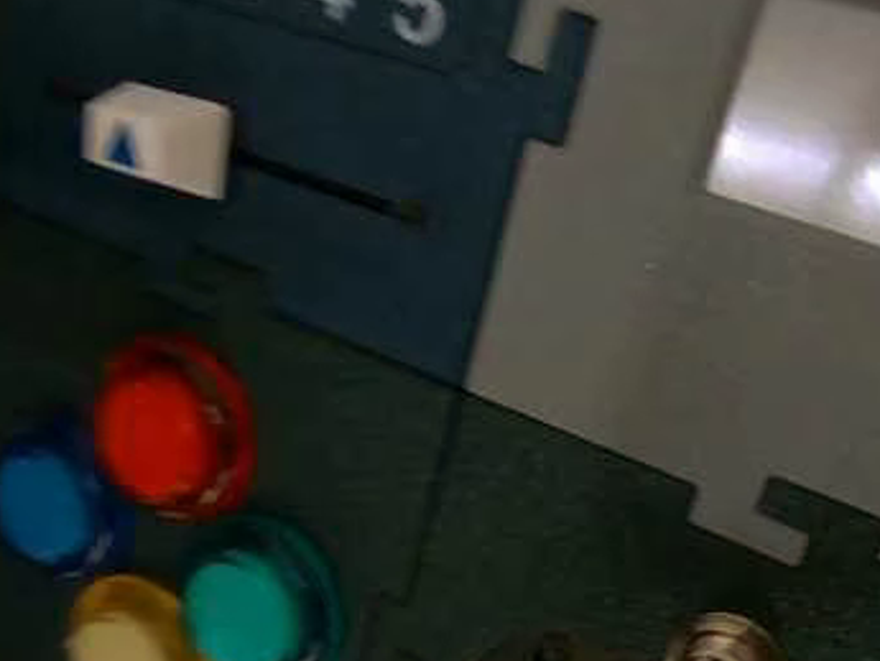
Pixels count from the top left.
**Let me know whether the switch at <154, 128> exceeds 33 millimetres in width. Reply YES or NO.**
NO.

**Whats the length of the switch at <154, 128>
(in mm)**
About 22 millimetres, I think.

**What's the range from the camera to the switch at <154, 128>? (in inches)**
About 6.4 inches.

